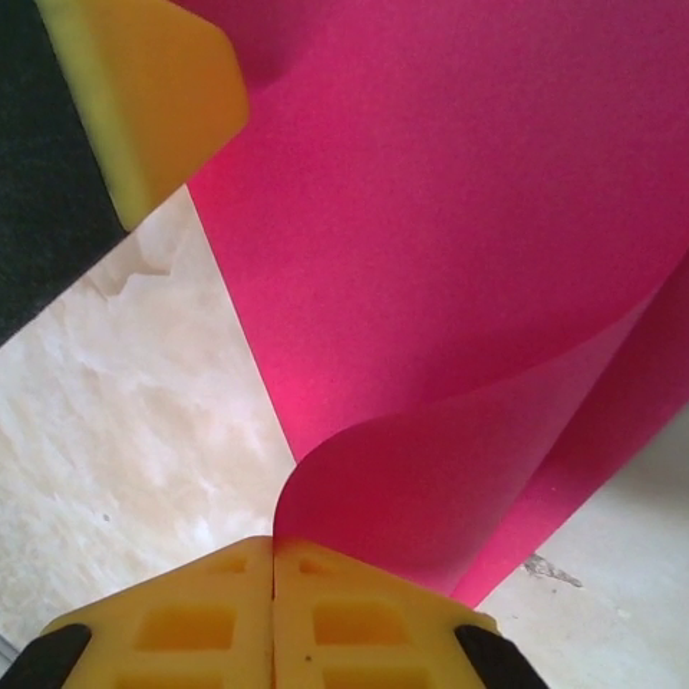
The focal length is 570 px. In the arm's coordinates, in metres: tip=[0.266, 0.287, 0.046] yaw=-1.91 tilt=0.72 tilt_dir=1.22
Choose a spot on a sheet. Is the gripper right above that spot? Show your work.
Sheet: at (488, 216)
Going straight down, the gripper lands at: (391, 462)
Gap right in the picture ≈ 0.012 m
Gap up in the picture ≈ 0.053 m
Picture right, in the arm's axes = (cos(yaw), sin(yaw)) = (cos(-1.91), sin(-1.91)) = (-0.333, -0.943)
Picture up, in the arm's axes = (-sin(yaw), cos(yaw)) = (0.943, -0.333)
Move = gap right · picture right + gap up · picture up = 0.012 · (-0.333, -0.943) + 0.053 · (0.943, -0.333) = (0.046, -0.029) m
New position = tip + move = (0.266, 0.287) + (0.046, -0.029) = (0.312, 0.258) m
Length of the move = √(0.046² + (-0.029)²) = 0.054 m
Lined up (within 0.02 m)? 0.054 ≥ 0.02, so no
